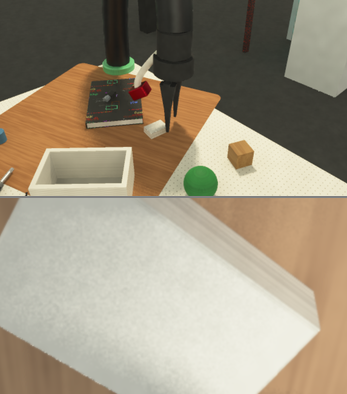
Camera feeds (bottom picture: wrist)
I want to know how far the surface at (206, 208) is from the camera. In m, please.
Roughly 0.075 m from the viewpoint.
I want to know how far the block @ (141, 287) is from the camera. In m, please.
Roughly 0.066 m from the viewpoint.
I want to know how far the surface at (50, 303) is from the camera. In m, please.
Roughly 0.070 m from the viewpoint.
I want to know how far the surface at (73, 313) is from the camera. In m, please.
Roughly 0.070 m from the viewpoint.
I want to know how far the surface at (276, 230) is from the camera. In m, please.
Roughly 0.074 m from the viewpoint.
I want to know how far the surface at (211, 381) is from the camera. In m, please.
Roughly 0.071 m from the viewpoint.
